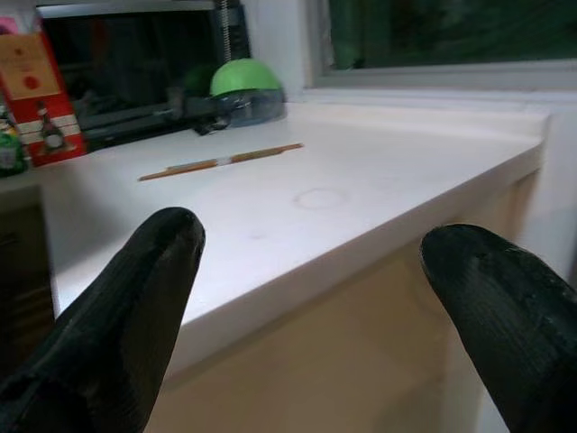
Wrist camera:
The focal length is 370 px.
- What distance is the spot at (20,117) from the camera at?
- 69.6 centimetres
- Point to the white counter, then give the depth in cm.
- (379,188), 37.2 centimetres
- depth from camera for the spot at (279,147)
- 59.5 centimetres
